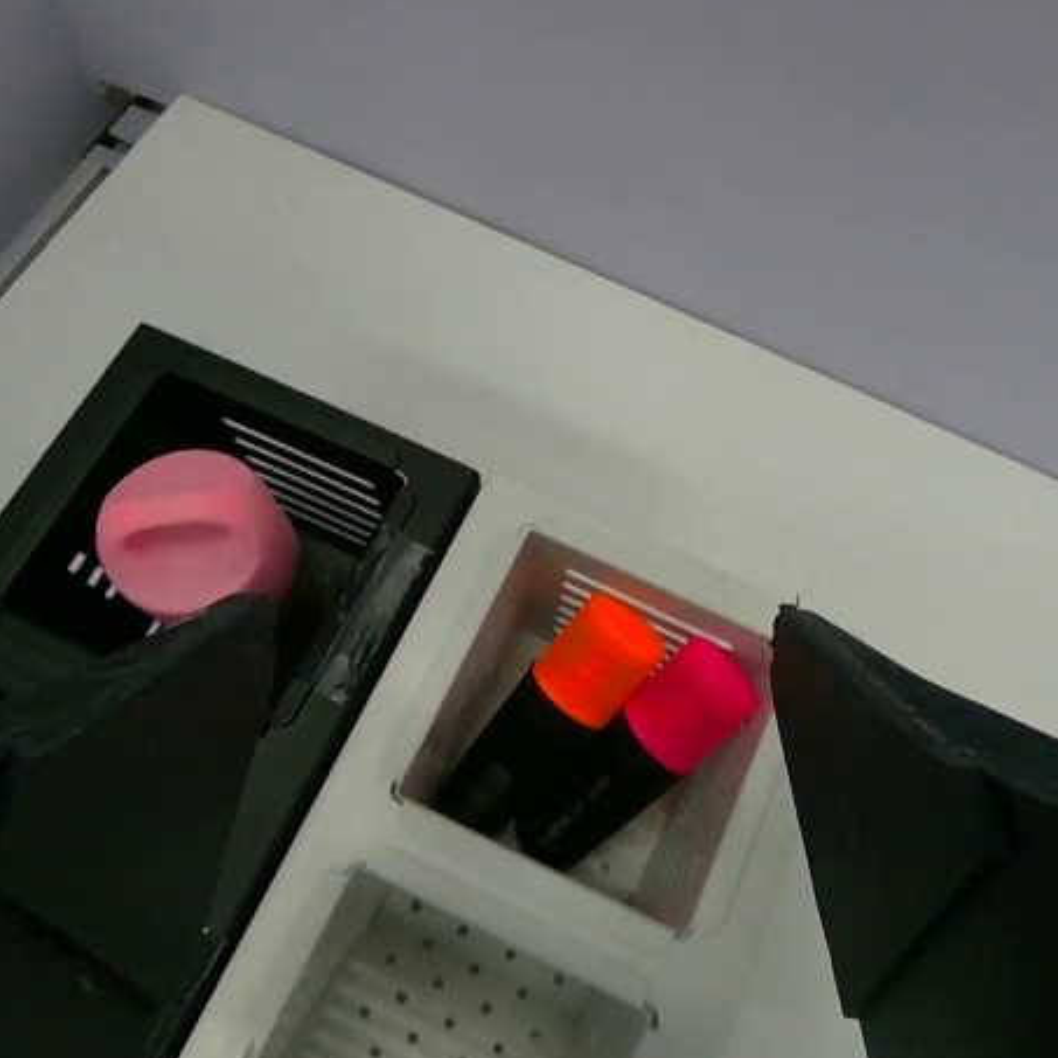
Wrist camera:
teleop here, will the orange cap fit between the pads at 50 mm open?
yes
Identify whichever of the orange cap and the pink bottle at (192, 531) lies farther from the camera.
the orange cap
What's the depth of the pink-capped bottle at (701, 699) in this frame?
239 mm
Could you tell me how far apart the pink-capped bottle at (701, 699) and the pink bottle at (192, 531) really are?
133 mm
